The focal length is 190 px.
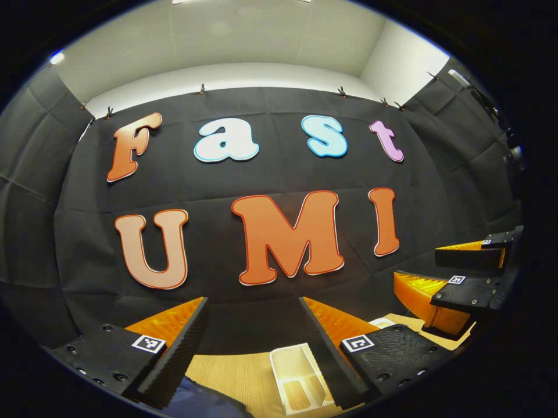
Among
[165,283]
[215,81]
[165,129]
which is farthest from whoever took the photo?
[215,81]

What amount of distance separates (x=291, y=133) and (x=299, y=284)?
2.038 feet

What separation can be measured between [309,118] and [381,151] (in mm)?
368

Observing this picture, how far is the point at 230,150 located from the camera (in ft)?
1.990

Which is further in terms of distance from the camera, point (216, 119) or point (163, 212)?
point (216, 119)

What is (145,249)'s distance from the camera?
49.4 cm

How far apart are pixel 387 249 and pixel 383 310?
0.929 ft

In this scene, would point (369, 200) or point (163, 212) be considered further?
point (369, 200)

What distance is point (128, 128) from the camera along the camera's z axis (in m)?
0.573

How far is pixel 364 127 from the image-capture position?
29.91 inches

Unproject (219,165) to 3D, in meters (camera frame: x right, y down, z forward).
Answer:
(-0.197, -0.170, 0.587)

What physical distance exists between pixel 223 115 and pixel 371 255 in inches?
33.10

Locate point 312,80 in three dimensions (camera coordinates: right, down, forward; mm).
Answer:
(250, -911, 889)

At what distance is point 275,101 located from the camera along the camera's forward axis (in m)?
0.719

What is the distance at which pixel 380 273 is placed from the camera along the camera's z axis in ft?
1.920

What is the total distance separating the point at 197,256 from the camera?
0.514m

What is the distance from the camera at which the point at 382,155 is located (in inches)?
28.70

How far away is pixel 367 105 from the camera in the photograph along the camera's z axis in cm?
83.2

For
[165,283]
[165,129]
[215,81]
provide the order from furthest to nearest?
1. [215,81]
2. [165,129]
3. [165,283]

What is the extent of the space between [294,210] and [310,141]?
1.045ft

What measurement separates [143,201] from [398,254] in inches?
39.18

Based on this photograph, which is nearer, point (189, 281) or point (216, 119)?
point (189, 281)

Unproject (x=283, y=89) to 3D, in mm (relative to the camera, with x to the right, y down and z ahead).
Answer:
(53, -688, 759)
